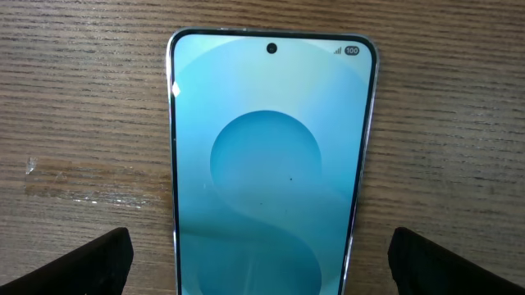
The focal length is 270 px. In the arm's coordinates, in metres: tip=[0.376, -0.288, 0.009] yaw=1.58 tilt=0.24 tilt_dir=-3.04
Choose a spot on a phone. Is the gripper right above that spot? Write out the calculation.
Phone: pixel (272, 88)
Where the gripper would land: (261, 219)
Gap right in the picture ≈ 0.003 m
Gap up in the picture ≈ 0.054 m
Picture right, in the arm's axes = (cos(yaw), sin(yaw)) = (cos(1.58), sin(1.58)) = (-0.009, 1.000)
Picture up, in the arm's axes = (-sin(yaw), cos(yaw)) = (-1.000, -0.009)
Move = gap right × picture right + gap up × picture up = 0.003 × (-0.009, 1.000) + 0.054 × (-1.000, -0.009) = (-0.054, 0.003) m
Target = tip + move = (0.376, -0.288) + (-0.054, 0.003) = (0.322, -0.285) m
Length of the move = √((-0.054)² + 0.003²) = 0.054 m
Lined up (within 0.02 m)? 0.054 ≥ 0.02, so no
